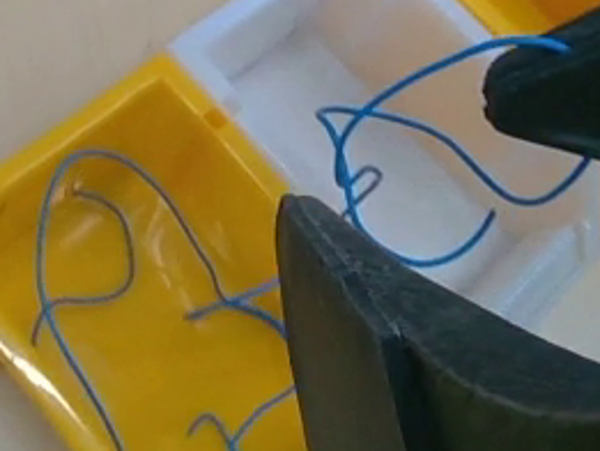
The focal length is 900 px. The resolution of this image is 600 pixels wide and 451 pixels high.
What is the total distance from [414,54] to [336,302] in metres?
0.32

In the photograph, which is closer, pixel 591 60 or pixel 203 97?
pixel 591 60

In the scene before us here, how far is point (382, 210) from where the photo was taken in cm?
43.4

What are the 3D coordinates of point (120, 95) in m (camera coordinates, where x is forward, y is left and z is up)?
(0.326, 0.066, 0.048)

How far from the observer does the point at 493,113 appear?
0.20 m

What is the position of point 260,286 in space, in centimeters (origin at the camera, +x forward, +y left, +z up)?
(38.4, 1.7, -2.5)

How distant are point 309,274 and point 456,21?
28.6 cm

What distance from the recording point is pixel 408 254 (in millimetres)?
430

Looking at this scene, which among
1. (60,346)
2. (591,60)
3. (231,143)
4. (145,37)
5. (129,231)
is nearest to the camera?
(591,60)

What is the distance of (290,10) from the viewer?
401 millimetres

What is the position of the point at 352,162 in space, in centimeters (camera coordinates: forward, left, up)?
(43.7, -2.4, 3.1)

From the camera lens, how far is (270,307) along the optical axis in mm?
391

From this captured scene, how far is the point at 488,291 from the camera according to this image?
0.40 m

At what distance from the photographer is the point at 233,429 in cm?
37.7

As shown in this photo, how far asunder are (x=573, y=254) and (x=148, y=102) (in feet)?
0.65

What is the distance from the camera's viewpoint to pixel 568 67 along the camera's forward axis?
196 millimetres

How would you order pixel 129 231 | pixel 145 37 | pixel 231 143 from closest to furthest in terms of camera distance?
pixel 231 143 < pixel 129 231 < pixel 145 37

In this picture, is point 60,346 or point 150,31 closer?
point 60,346

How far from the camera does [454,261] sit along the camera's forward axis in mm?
437

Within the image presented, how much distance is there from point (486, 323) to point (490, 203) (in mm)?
356

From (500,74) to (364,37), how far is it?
9.17 inches

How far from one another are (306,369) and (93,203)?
272 mm
